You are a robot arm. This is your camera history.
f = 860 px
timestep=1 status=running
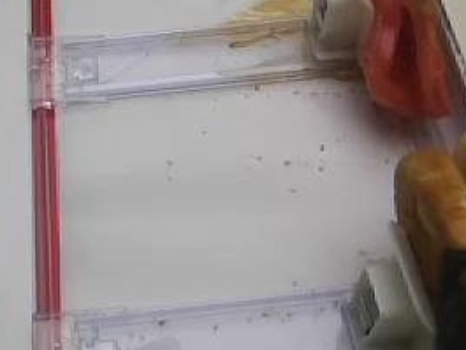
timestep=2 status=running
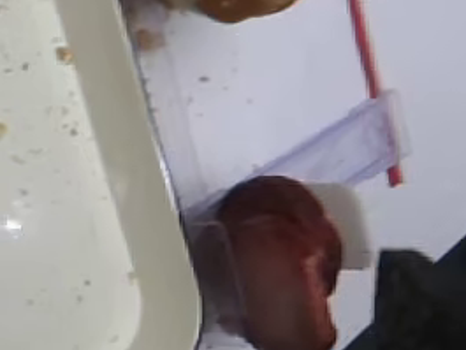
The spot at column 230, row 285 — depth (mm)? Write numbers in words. Three hundred forty-three millimetres
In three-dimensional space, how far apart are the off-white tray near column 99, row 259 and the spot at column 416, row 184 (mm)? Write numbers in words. Two hundred thirty-two millimetres
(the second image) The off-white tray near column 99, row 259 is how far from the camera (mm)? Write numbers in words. Three hundred twenty-seven millimetres
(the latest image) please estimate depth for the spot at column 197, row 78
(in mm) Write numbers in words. Three hundred sixty-nine millimetres
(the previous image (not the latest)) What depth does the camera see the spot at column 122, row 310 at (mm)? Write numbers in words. Three hundred forty-four millimetres
